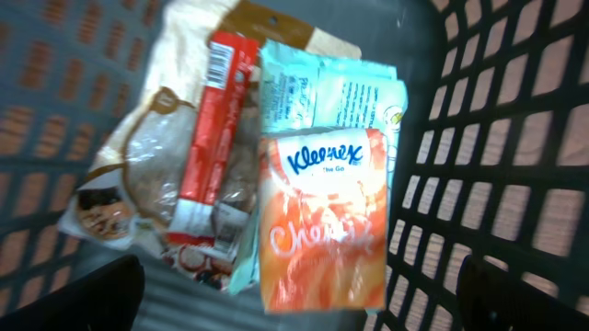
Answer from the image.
Question: If the gripper were to line up with the pale green packet at pixel (322,91), would it shift left or right? Reply in plain English.
Answer: To grasp the pale green packet at pixel (322,91), the jaws have to slide right.

Question: How much do I need to move up or down, in my own frame, to center the gripper on the pale green packet at pixel (322,91)? Give it in inches. Reply in plain English.
Answer: The TCP, moving up or down in the tool frame to center on the pale green packet at pixel (322,91), needs to go 1.7 inches up.

Question: how far forward must the claw go to be level with the pale green packet at pixel (322,91)
Give it in inches. Reply in plain English.
Answer: The pale green packet at pixel (322,91) lies ahead of the gripper tips, along the gripper axis, by 2.8 inches.

Question: With depth held fixed, what translation aligns the gripper with the colourful packet at pixel (324,189)? Give it in inches. Reply in plain English.
Answer: Before approaching the colourful packet at pixel (324,189), the arm must first move 0.5 inches right and 0.4 inches up.

